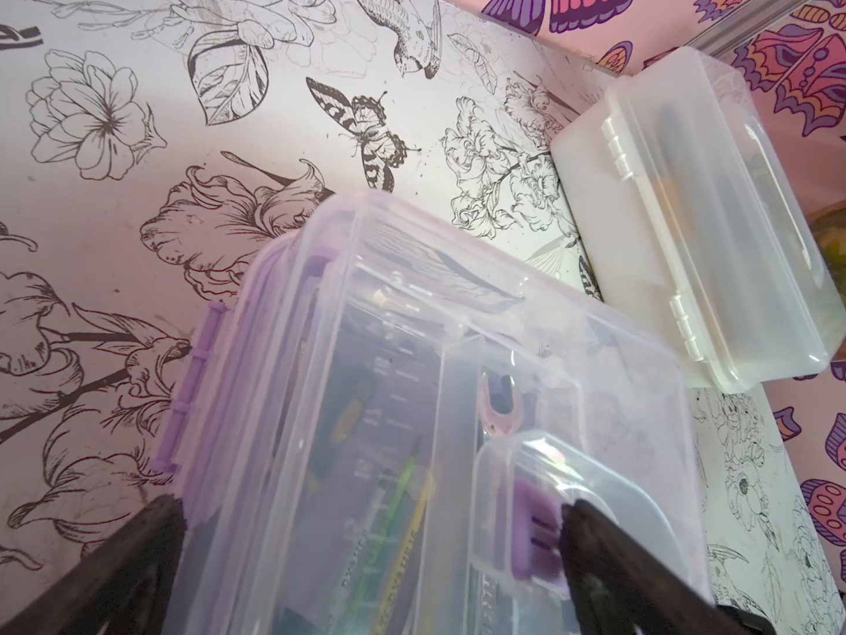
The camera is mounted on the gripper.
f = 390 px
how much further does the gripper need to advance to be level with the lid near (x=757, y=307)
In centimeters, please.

19.9 cm

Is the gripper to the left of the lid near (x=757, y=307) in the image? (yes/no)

yes

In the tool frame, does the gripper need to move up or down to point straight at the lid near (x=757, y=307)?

down

